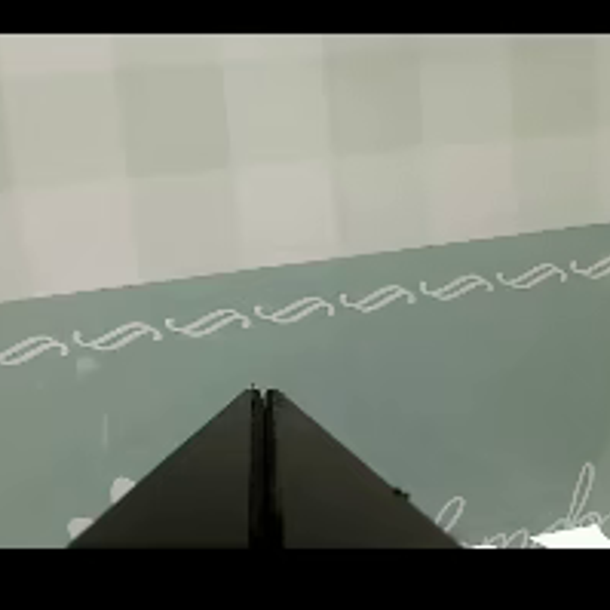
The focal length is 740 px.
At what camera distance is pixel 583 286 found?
32.3 centimetres

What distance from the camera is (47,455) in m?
0.272

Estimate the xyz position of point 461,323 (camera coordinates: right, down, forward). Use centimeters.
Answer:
(6.5, 0.8, 31.0)

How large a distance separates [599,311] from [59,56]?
243mm

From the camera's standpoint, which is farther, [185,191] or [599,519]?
[599,519]

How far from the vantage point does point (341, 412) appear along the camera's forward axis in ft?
0.987

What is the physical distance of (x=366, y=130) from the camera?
0.286m

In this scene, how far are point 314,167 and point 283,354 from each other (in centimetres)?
7.4

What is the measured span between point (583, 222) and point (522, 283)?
0.037 metres

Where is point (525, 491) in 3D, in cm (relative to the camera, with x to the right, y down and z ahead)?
(9.7, 8.3, 32.9)

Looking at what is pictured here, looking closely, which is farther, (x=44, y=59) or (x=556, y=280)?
(x=556, y=280)

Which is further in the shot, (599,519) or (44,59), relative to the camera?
(599,519)

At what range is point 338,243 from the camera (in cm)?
29.0

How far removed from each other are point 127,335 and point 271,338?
0.182 feet

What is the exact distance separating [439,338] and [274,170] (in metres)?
0.098

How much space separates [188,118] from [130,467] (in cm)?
13.4

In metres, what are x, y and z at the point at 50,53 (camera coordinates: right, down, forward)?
(-0.088, -0.087, 0.252)

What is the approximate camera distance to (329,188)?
0.938 ft

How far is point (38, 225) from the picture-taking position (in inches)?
10.20

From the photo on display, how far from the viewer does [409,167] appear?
293 millimetres

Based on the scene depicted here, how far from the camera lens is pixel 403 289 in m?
0.301
